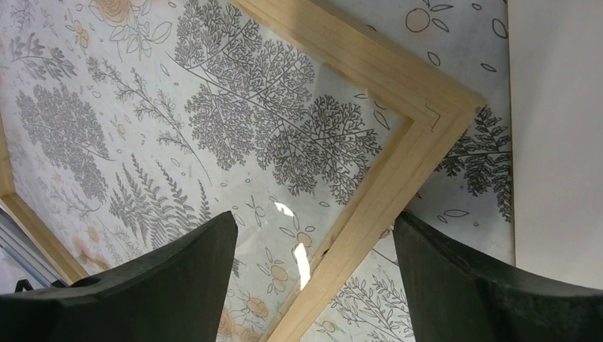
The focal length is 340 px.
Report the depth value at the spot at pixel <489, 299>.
Roughly 65 millimeters.
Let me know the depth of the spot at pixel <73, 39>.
Roughly 248 millimeters.
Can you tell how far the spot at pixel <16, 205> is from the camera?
Roughly 448 millimeters.
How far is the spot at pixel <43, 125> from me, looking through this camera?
Roughly 328 millimeters.
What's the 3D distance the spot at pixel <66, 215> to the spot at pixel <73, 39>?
Roughly 213 millimeters.
